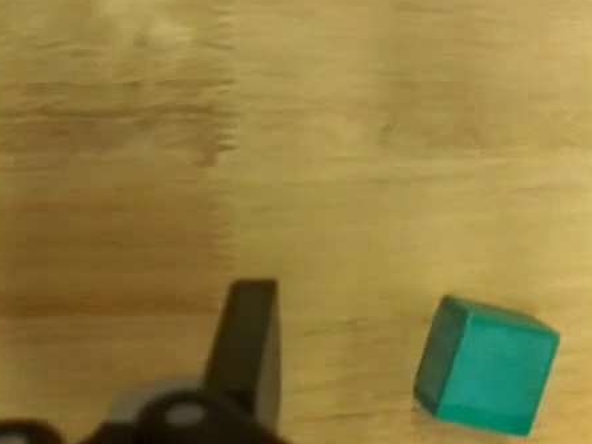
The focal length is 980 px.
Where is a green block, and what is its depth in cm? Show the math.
Position in the image: (495, 367)
Edges: (424, 349), (544, 386)
Apparent size = sqrt((544 - 424)^2 + (386 - 349)^2) = 126 px
Real size: about 3.9 cm
Distance = focal length * real size / apparent size = 980 * 3.9 / 126 = 30.3 cm
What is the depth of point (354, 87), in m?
0.298
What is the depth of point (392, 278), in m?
0.309
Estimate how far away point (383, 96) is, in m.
0.301
